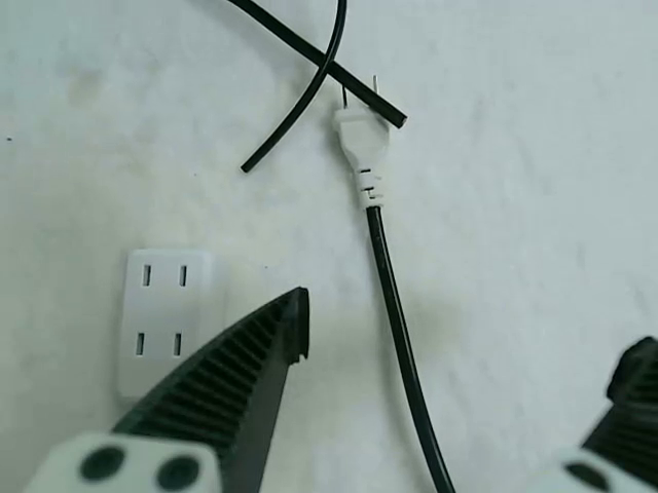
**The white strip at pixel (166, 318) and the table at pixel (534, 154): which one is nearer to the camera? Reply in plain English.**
Comparing how far the white strip at pixel (166, 318) and the table at pixel (534, 154) are from the camera, the nearer is the white strip.

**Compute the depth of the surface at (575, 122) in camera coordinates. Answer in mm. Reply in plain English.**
The surface at (575, 122) appears at a camera distance of 185 millimeters.

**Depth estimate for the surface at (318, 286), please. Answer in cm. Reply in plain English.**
The surface at (318, 286) sits 17.1 centimeters from the camera.

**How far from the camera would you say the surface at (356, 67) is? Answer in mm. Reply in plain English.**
The surface at (356, 67) is at a depth of 195 millimeters.

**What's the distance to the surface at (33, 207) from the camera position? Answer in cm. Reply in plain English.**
The distance from the camera to the surface at (33, 207) is 18.5 centimeters.

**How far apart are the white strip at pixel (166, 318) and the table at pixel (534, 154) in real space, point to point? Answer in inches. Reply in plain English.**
The vector from the white strip at pixel (166, 318) to the table at pixel (534, 154) has a length of 5.8 inches.

